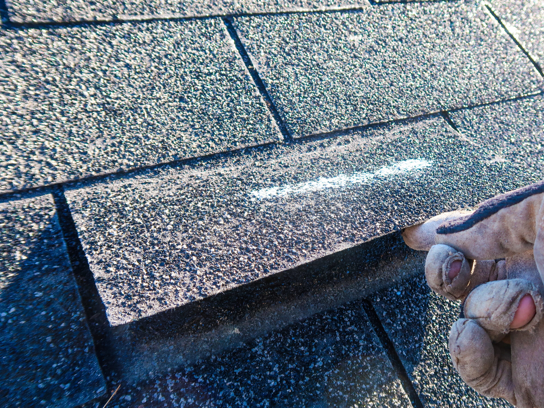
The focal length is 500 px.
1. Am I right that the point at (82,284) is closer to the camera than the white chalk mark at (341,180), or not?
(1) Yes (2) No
1
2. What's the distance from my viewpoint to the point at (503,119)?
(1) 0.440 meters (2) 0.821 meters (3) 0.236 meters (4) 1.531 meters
1
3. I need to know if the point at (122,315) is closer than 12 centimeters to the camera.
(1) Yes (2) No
2
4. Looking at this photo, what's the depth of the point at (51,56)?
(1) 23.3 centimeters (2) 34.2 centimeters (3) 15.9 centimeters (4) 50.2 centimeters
2
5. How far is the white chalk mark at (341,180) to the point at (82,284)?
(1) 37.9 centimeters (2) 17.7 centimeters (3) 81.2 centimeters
2
